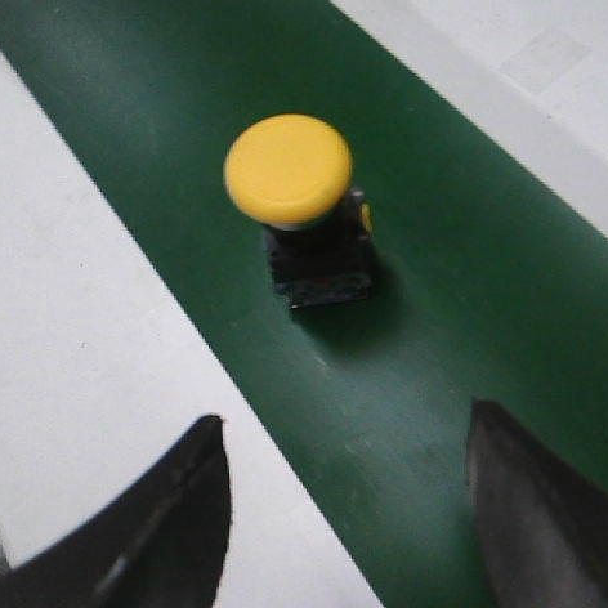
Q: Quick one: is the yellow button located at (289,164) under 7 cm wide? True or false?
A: true
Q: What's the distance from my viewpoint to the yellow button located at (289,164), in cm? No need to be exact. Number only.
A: 19
